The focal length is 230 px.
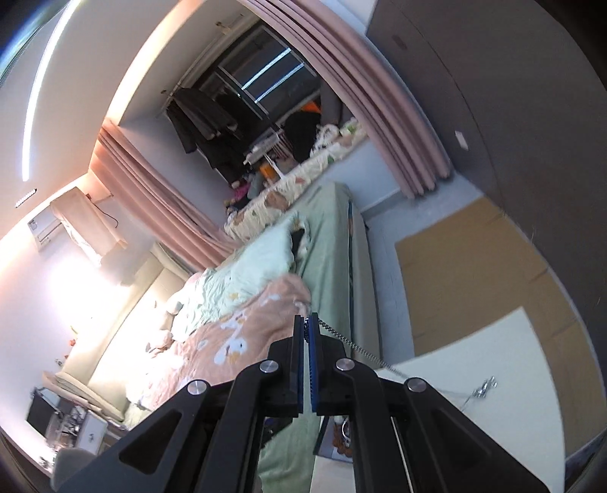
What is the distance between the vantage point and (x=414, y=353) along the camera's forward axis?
0.822 m

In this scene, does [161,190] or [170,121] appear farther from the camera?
[170,121]

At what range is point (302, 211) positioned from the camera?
5.001 ft

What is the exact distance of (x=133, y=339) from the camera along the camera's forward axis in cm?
164.7

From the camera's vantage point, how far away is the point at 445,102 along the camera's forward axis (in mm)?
808

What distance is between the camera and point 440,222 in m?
1.225

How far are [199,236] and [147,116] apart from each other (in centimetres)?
170.8

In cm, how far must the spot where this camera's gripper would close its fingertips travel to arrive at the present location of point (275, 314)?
61.6

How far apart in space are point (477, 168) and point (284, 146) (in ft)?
6.260

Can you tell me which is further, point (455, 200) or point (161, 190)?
point (161, 190)

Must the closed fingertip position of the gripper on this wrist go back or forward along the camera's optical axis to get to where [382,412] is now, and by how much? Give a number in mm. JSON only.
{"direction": "back", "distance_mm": 76}

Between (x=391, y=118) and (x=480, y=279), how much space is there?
3.513 feet

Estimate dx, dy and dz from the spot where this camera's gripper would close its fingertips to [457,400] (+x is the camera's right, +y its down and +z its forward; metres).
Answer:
(0.248, 0.190, 0.135)

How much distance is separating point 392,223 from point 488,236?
2.464ft

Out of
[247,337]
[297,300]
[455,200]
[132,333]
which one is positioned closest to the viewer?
[247,337]

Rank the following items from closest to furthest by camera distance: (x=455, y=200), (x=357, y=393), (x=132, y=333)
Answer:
(x=357, y=393) → (x=455, y=200) → (x=132, y=333)

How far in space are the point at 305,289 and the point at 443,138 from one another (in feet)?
4.580

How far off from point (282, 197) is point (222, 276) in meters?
0.837

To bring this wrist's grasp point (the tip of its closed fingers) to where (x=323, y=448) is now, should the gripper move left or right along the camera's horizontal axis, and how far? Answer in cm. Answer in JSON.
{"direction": "right", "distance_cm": 3.4}

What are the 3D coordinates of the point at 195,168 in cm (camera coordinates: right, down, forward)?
(-121.9, -103.3, 229.5)

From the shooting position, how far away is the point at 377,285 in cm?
126.3

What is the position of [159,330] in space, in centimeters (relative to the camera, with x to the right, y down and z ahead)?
(-105.3, 51.2, 141.9)

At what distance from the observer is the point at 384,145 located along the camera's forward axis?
1.306 meters

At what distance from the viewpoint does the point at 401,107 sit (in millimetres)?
1159

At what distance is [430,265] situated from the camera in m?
1.082

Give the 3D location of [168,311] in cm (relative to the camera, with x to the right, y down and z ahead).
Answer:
(-100.5, 38.0, 150.4)
